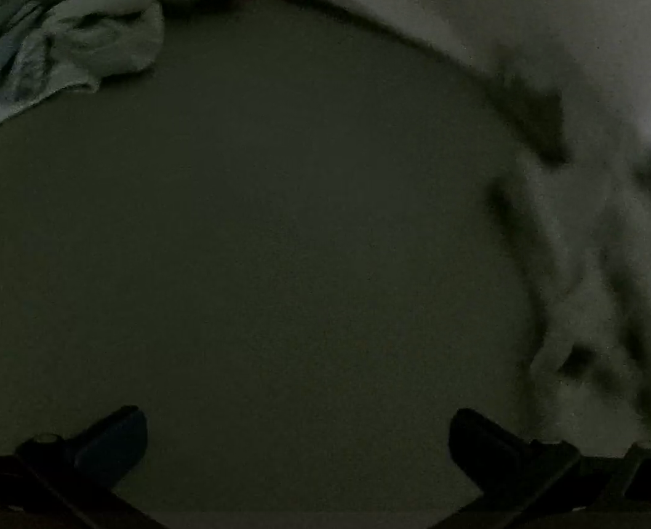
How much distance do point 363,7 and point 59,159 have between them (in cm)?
34.4

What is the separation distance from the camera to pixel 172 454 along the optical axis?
0.133 meters

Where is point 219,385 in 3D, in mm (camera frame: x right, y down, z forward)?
(-37, 42, 154)

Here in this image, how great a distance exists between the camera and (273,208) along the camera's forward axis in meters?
0.219

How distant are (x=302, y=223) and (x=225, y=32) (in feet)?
0.665

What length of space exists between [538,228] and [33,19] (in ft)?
1.054

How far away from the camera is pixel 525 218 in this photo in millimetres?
272

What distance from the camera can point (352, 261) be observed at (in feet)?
0.703

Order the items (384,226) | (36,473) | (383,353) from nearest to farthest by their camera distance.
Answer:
(36,473), (383,353), (384,226)

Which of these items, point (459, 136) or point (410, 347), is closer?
point (410, 347)

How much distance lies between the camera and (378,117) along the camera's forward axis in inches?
12.15

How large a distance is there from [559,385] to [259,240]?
162 millimetres

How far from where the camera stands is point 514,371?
206mm

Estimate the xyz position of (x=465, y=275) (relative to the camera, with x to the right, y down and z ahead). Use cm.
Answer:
(7.4, 0.5, 23.5)

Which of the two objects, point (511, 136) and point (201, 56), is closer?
point (201, 56)

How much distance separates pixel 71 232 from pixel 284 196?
10.3 cm

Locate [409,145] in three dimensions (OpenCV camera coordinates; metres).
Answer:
(0.057, -0.080, 0.300)

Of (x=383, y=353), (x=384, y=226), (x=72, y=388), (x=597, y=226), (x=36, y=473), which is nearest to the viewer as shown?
(x=36, y=473)

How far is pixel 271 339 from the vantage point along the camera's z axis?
0.569ft

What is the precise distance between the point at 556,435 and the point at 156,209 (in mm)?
210

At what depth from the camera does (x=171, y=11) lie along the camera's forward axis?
1.033ft

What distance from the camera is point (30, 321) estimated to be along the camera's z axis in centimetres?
14.3

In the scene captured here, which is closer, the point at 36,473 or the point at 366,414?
the point at 36,473
